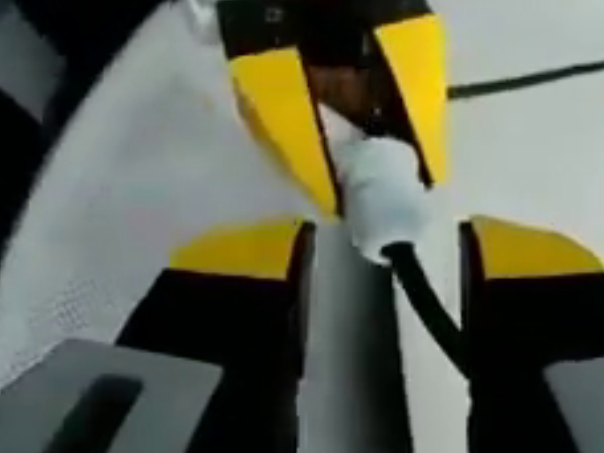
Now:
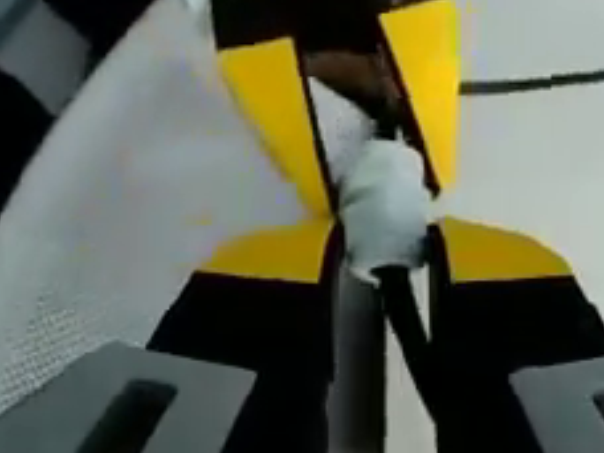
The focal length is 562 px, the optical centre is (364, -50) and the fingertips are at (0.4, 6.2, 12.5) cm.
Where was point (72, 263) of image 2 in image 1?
[92, 258]
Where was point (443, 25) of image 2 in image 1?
[432, 38]
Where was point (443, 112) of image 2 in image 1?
[434, 114]
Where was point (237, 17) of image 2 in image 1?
[241, 27]
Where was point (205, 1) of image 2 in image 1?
[212, 12]
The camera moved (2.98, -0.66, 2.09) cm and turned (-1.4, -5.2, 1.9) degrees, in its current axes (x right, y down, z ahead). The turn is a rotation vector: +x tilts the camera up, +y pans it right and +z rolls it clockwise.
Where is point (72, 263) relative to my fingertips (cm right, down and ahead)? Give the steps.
Same point in image 1: (92, 258)
Lens distortion: too large to triangulate
Depth ~ 21.4 cm
Right of the camera ~ -14.1 cm
Down from the camera ~ 15.2 cm
From the fingertips = (right, down, depth) - fingertips = (-14.1, 15.2, 21.4) - (0.4, 6.2, 12.5) = (-14.5, 9.0, 8.9) cm
Would the fingertips close on that exact spot? no
